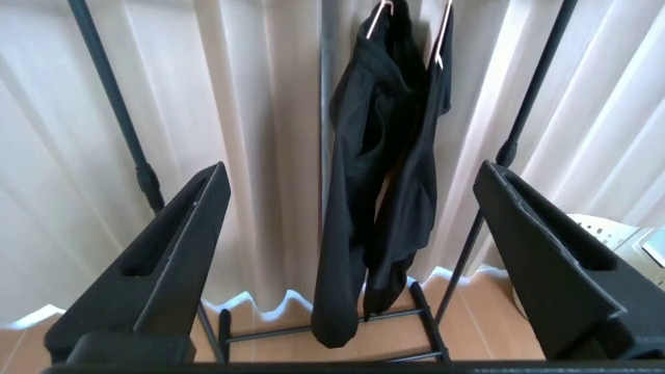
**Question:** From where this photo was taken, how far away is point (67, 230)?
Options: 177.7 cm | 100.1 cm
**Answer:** 100.1 cm

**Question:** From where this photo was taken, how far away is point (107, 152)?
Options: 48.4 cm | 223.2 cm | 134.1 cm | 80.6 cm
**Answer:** 80.6 cm

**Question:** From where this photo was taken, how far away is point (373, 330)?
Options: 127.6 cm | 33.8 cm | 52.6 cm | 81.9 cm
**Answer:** 127.6 cm

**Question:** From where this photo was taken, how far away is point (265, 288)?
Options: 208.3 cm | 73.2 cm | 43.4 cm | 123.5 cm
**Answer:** 123.5 cm

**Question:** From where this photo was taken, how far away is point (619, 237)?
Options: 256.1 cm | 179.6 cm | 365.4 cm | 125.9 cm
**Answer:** 125.9 cm

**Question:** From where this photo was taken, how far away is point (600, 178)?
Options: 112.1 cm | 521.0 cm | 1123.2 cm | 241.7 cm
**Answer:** 112.1 cm

